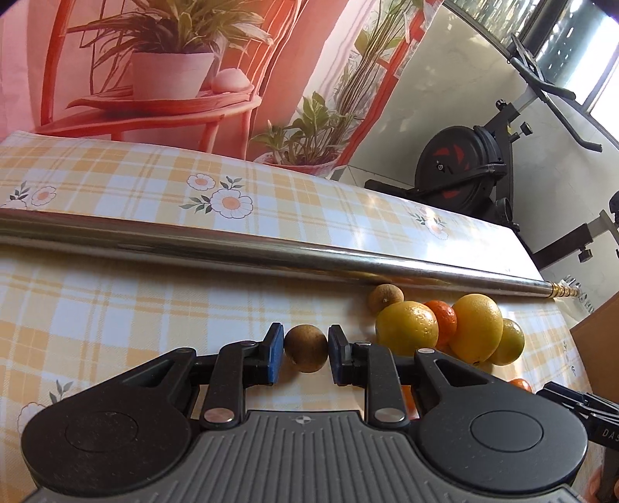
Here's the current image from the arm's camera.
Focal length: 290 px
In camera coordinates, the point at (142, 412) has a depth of 6cm.
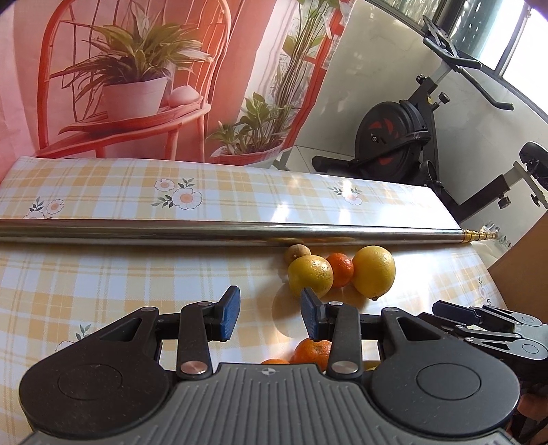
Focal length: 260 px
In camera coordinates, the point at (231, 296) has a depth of 12cm.
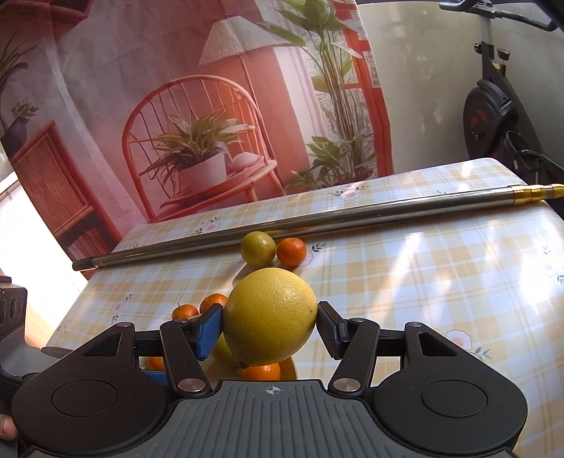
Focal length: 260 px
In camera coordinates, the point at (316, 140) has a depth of 81cm.
